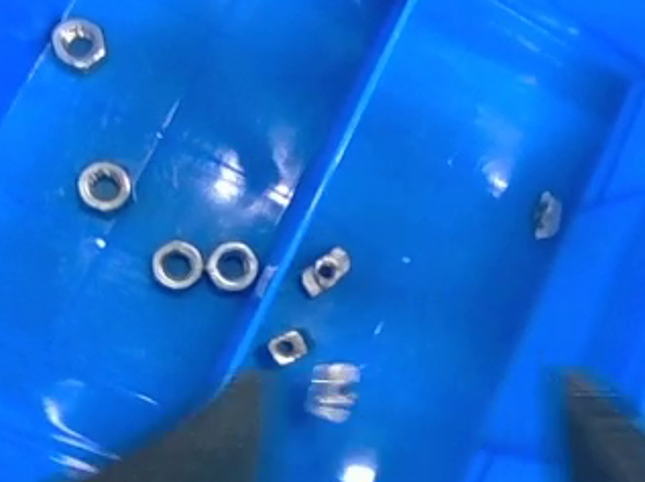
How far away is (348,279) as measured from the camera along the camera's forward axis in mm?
236

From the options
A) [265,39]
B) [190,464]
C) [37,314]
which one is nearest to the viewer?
[190,464]

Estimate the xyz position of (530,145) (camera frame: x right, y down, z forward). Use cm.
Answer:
(6.7, -3.1, 25.1)

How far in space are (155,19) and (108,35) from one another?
0.55 inches

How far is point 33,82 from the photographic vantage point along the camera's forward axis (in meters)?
0.23

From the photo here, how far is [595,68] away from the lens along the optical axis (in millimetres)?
256

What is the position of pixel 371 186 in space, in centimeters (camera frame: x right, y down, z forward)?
(1.5, -1.6, 24.1)

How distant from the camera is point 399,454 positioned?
0.757 feet

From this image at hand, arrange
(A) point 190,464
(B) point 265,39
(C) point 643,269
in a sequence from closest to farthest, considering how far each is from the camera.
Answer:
(A) point 190,464 < (C) point 643,269 < (B) point 265,39

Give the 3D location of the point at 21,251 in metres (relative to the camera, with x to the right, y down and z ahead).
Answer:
(-0.080, 0.003, 0.221)

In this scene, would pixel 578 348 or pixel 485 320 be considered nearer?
pixel 578 348

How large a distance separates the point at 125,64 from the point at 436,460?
14.5 centimetres

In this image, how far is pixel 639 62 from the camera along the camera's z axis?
0.24 m

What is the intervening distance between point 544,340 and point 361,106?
0.09m

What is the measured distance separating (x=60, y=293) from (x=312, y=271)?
69mm

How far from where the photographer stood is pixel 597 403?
0.12 meters

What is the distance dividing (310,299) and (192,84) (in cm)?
7.1

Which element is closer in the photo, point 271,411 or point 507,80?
point 271,411

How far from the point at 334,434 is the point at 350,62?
111mm

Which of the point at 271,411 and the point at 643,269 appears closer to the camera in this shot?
the point at 643,269

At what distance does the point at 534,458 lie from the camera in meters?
0.20

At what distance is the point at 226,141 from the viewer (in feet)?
0.77

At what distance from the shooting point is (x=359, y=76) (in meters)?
0.23
